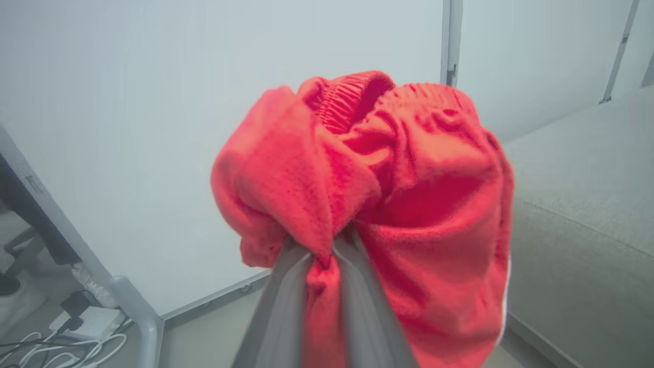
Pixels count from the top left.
Q1. Is pixel (x=71, y=12) nearer than 20 cm to the camera or not? (Y/N)
A1. N

Q2. is pixel (x=150, y=188) further away than 80 cm from cam
(Y/N)
A2. N

Q3. For pixel (x=579, y=73) and pixel (x=134, y=286), which is farther from the camera? Answer in a sentence.
A3. Between pixel (x=579, y=73) and pixel (x=134, y=286), the object deeper in the scene is pixel (x=579, y=73).

